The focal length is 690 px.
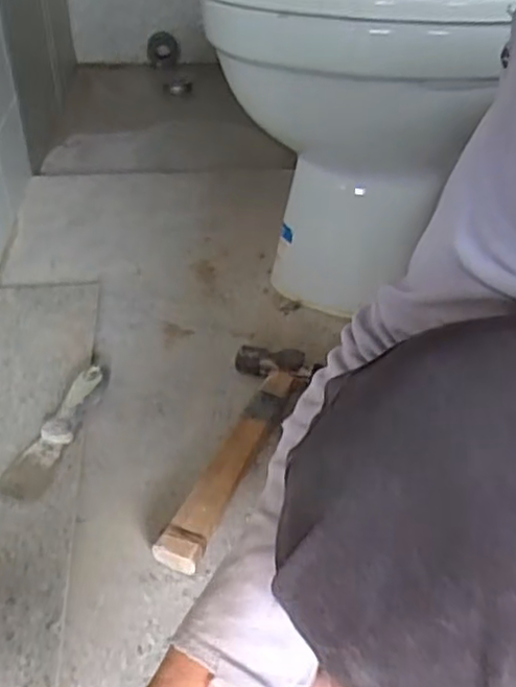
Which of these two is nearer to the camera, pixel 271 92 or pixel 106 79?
pixel 271 92

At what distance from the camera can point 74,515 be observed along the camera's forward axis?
2.104ft

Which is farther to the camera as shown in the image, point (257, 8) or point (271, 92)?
point (271, 92)

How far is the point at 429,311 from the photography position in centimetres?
31.9

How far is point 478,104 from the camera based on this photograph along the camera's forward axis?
0.702 meters

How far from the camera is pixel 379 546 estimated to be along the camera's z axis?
18.1 cm

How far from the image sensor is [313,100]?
0.708m

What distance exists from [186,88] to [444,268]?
1376 mm

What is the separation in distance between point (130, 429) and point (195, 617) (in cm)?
40.5

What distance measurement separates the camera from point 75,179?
1188 mm

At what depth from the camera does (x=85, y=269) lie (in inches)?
37.94

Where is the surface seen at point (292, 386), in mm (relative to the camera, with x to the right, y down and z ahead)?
(39, 49, 780)

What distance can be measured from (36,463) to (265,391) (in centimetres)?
24.5

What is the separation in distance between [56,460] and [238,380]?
8.53 inches

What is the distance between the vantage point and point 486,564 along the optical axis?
160mm

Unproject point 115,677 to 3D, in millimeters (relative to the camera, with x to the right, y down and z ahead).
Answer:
(-109, 255, 535)

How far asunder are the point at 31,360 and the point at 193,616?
519mm

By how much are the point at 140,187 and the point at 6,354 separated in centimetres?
46.8

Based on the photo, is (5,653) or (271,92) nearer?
(5,653)

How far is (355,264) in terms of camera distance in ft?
3.020

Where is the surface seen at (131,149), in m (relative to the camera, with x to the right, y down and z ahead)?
(-0.240, -0.367, 1.304)

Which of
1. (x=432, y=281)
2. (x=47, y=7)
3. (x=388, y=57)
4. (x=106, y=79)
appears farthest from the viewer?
(x=106, y=79)

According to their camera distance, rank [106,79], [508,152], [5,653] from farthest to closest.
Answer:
[106,79] > [5,653] > [508,152]
